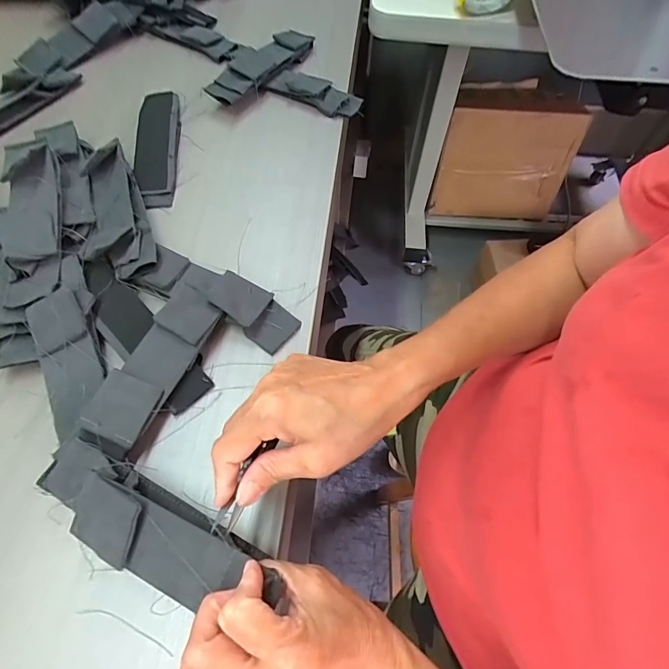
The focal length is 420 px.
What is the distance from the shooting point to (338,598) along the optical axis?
0.24 meters

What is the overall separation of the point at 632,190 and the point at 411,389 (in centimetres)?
18.3

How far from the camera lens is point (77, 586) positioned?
299 millimetres

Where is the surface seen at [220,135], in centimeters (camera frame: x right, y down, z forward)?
(-14.6, -25.5, 53.1)

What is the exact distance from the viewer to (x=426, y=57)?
75.8 centimetres

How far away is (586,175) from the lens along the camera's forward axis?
1395 millimetres

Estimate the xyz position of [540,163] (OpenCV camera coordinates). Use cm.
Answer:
(55.8, -46.5, 112.5)

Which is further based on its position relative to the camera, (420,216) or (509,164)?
(420,216)

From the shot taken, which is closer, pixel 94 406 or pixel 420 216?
pixel 94 406

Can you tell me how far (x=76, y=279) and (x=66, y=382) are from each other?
99 millimetres

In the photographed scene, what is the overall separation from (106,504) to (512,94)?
125.9cm

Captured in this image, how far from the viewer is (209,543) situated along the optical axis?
0.855 ft

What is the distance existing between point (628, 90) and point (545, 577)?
501mm

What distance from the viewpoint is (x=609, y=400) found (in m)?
0.21

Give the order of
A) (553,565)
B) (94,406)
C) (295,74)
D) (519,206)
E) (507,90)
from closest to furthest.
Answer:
(553,565)
(94,406)
(295,74)
(507,90)
(519,206)

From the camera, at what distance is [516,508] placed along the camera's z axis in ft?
0.81

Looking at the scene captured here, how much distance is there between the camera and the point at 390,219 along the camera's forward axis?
4.557 ft

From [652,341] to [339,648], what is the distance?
0.733ft

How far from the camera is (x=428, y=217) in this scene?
1.27m

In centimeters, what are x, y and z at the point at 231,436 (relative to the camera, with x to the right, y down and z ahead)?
(-6.1, 6.1, 24.7)

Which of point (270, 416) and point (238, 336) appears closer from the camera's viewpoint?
point (270, 416)

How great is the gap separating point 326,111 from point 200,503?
0.49 m

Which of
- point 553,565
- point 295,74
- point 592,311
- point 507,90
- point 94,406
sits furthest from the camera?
point 507,90
